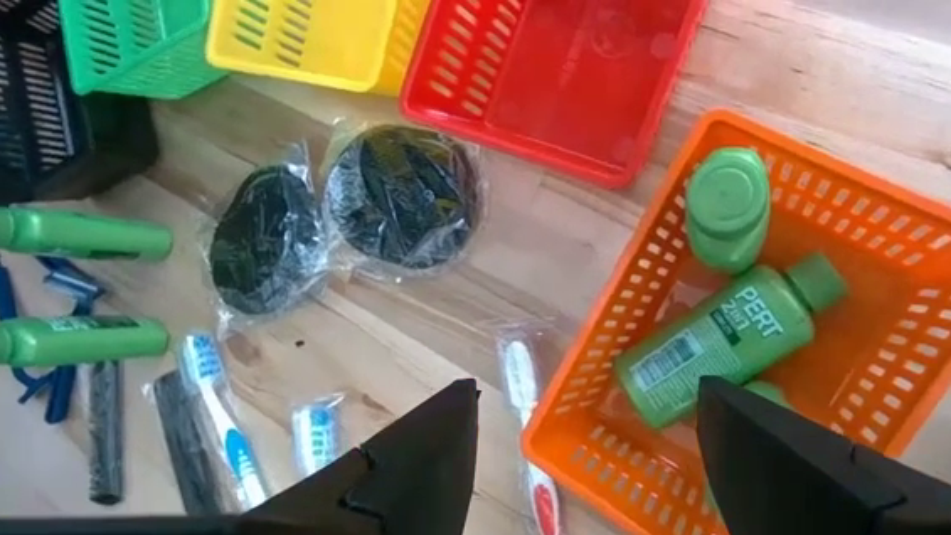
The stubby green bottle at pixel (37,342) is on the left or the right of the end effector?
Left.
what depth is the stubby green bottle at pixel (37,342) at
304 mm.
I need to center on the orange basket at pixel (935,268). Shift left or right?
Right.
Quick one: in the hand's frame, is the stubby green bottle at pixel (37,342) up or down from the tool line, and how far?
71 mm down.
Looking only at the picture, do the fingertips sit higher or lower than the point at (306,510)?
Higher.
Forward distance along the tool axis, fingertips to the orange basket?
95 mm.
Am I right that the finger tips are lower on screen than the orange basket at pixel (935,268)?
Yes.
